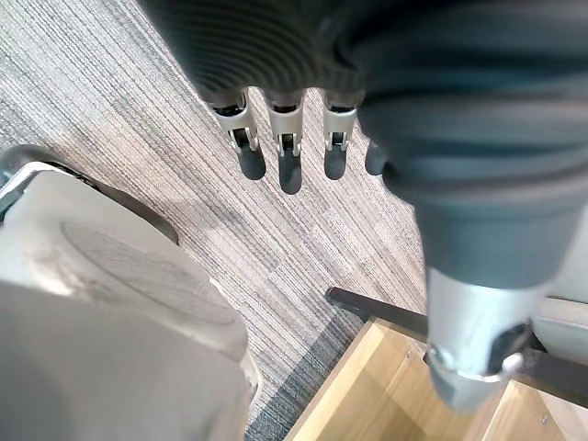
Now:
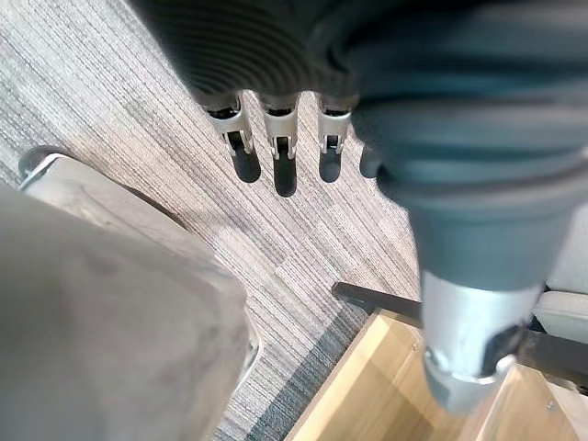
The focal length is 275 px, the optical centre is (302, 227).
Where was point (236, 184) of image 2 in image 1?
[229, 186]
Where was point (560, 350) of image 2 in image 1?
[561, 370]
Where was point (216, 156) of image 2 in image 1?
[208, 157]
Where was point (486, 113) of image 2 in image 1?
on the gripper
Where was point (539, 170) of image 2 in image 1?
on the gripper
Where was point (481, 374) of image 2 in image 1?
on the gripper
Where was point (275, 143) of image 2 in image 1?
moved
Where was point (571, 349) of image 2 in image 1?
[571, 370]
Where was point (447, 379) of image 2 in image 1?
on the gripper
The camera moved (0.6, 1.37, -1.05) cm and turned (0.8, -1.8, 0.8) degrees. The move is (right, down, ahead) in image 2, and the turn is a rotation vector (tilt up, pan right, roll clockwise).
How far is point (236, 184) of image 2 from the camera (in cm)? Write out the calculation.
In image 1: (229, 186)
Lens distortion: small
Corrected for the turn = (229, 186) rotated by (-0.8, 1.8, -0.8) degrees = (238, 191)
Shift in y = 191 − 184 = 7 px, too small to triangulate
Depth ≈ 45.4 cm
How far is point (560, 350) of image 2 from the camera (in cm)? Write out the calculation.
In image 1: (561, 370)
Lens distortion: small
Corrected for the turn = (561, 370) rotated by (-0.8, 1.8, -0.8) degrees = (582, 376)
Shift in y = 376 − 350 = 26 px
Pixels from centre = 376 − 227 = 149 px
Depth = (focal length × move down − pixels from centre × move ahead) / shift = (275 × 1.37 − 149 × (-1.05)) / 26 = (376.75 − (-156.45)) / 26 = 533.2 / 26 = 20.5 cm
